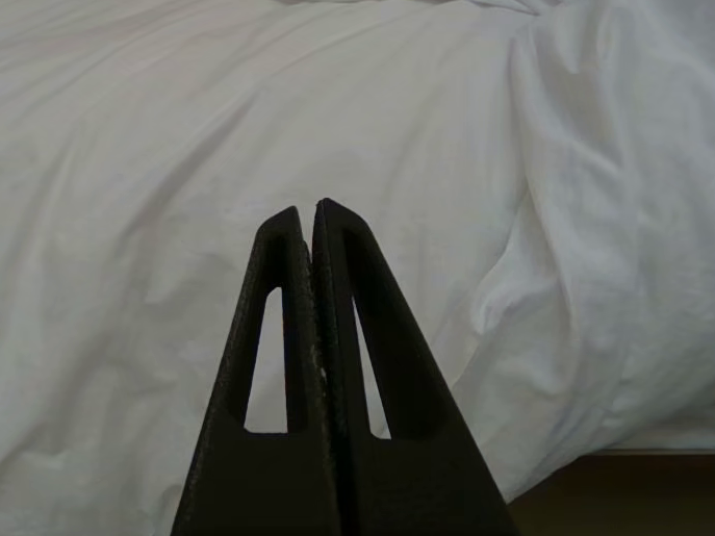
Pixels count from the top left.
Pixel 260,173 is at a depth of 44 centimeters.
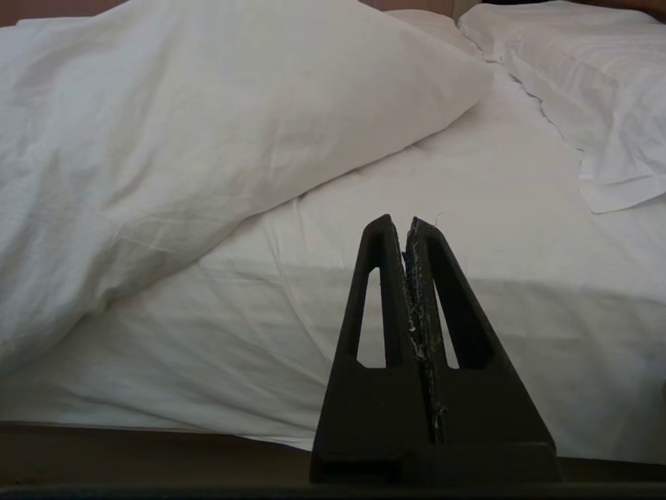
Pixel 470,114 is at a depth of 71 centimeters.
